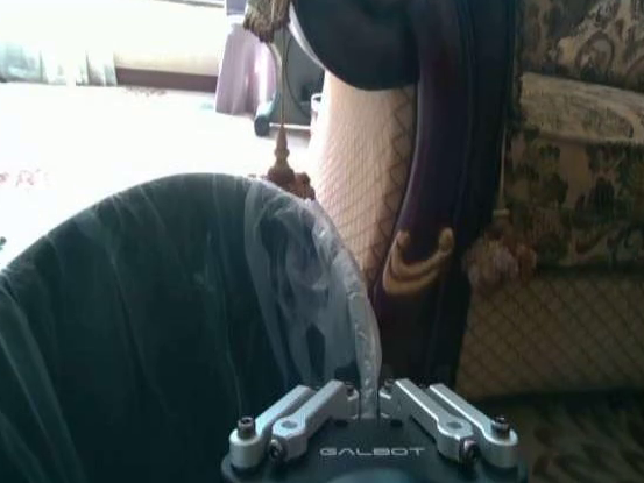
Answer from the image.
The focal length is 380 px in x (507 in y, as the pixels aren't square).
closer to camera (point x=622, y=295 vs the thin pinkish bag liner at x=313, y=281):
the thin pinkish bag liner at x=313, y=281
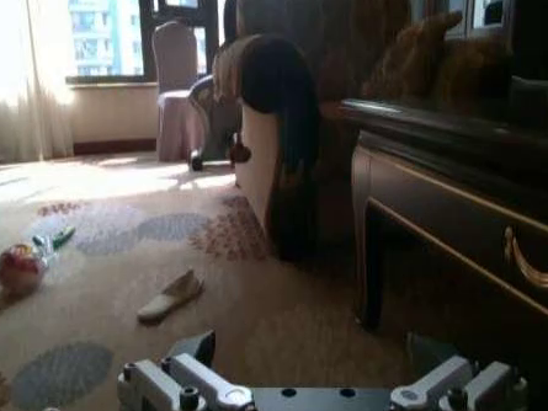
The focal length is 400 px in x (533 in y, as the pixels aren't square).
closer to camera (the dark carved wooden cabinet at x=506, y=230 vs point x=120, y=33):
the dark carved wooden cabinet at x=506, y=230
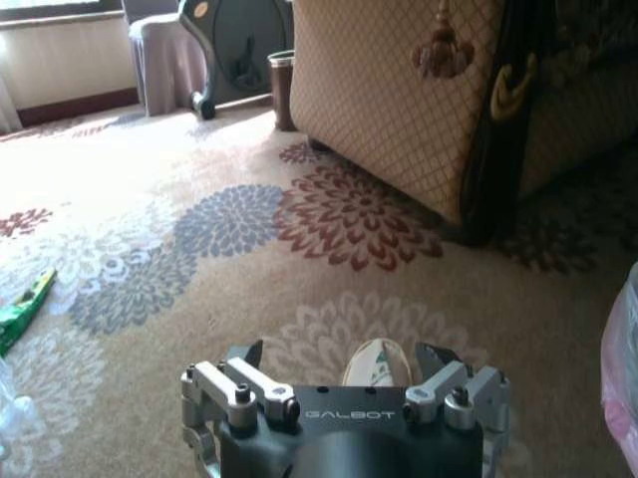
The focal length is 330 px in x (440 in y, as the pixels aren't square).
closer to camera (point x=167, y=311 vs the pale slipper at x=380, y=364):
the pale slipper at x=380, y=364
